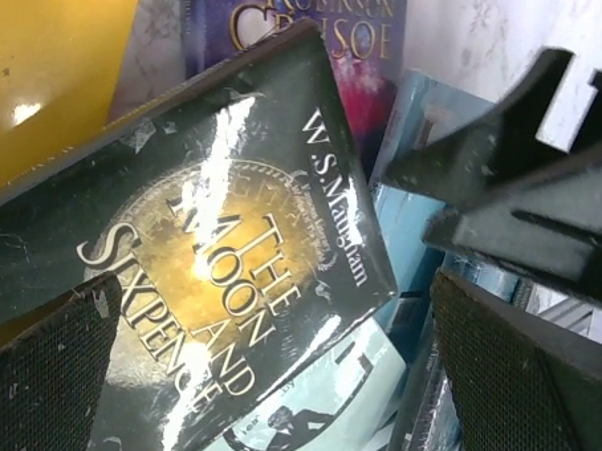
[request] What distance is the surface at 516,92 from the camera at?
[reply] 11.7 inches.
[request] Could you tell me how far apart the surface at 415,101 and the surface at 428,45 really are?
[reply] 3.9 inches.
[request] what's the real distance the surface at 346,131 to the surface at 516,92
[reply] 5.1 inches.
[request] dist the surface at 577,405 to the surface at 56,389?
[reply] 3.7 inches.
